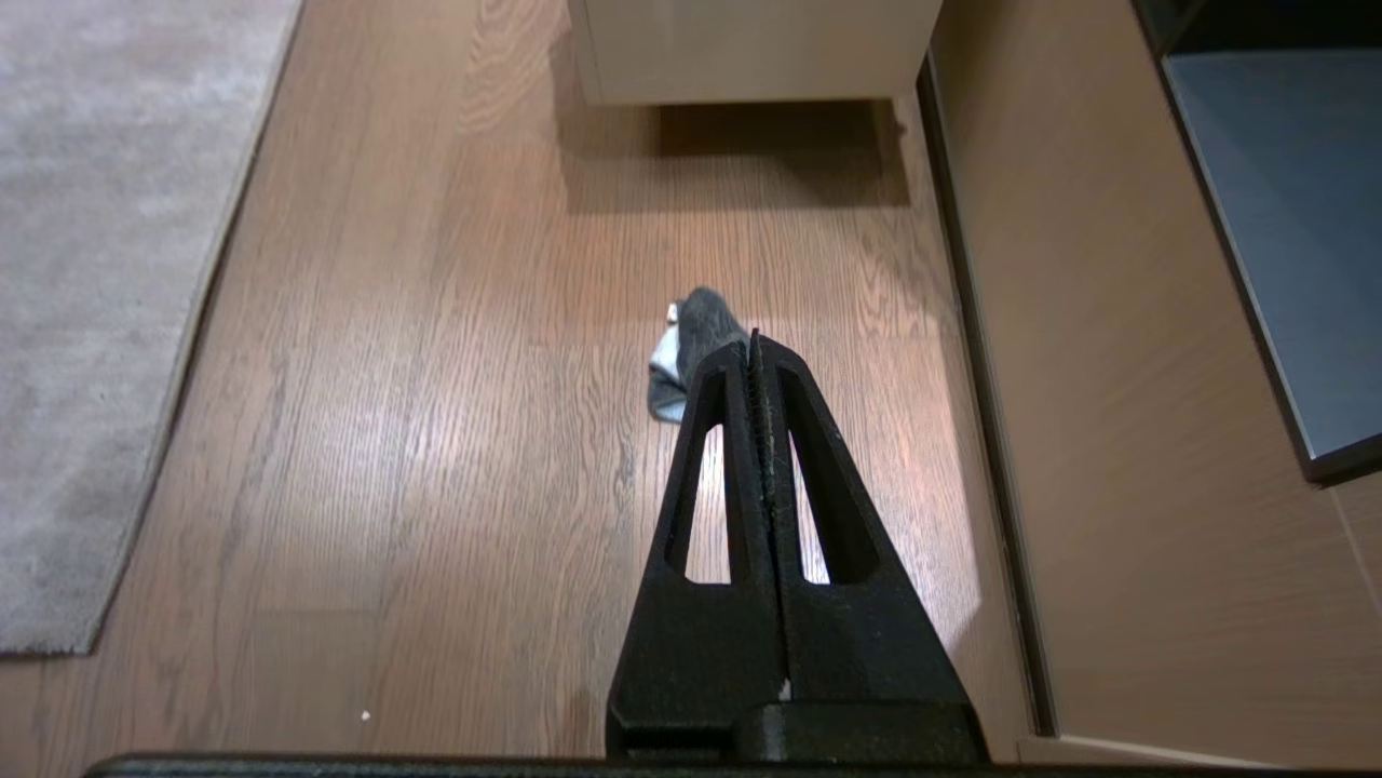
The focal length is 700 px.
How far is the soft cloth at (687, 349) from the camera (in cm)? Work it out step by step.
Actual size ≈ 13.3 cm
Edges: (648, 395), (726, 304)
Size in the image = √((726 − 648)² + (395 − 304)²) = 120 px
Distance = focal length × actual size / size in the image = 700 × 13.3 / 120 = 77.6 cm
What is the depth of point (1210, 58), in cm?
46.0
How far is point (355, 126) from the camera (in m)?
0.950
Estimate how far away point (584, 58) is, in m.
0.739
